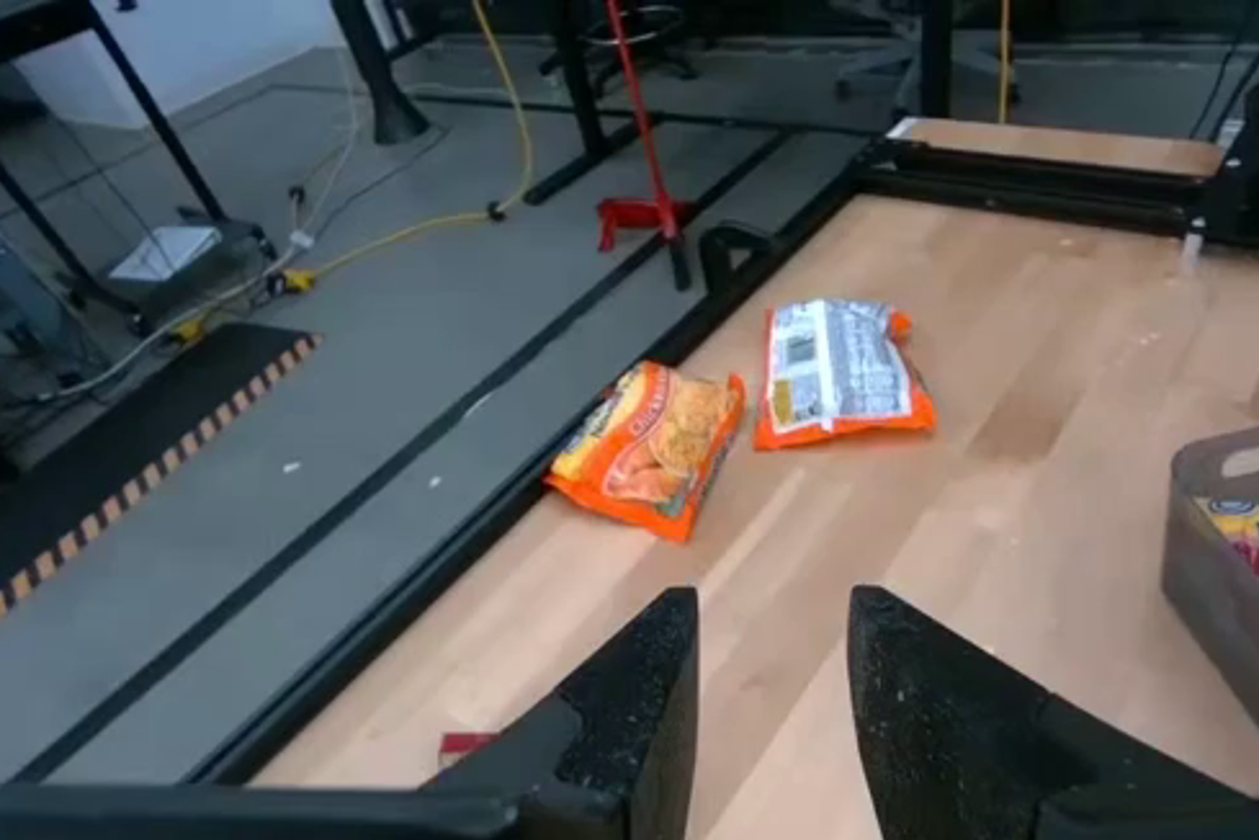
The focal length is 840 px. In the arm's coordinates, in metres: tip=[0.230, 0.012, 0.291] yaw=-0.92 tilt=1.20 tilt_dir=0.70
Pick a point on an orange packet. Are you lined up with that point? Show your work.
Orange packet: at (637, 465)
Going straight down, the gripper lands: below the image
Offset right in the image ≈ -0.082 m
Offset up in the image ≈ 0.350 m
Image right, in the arm's axes = (cos(yaw), sin(yaw)) = (cos(-0.92), sin(-0.92)) = (0.606, -0.796)
Image up, in the arm's axes = (-sin(yaw), cos(yaw)) = (0.796, 0.606)
Move = offset right * image right + offset up * image up = -0.082 * (0.606, -0.796) + 0.350 * (0.796, 0.606) = (0.229, 0.277) m
Goal = tip + move = (0.230, 0.012) + (0.229, 0.277) = (0.459, 0.289) m
Distance to move = sqrt(0.229^2 + 0.277^2) = 0.359 m
Lined up (within 0.02 m)? 0.359 >= 0.02, so no
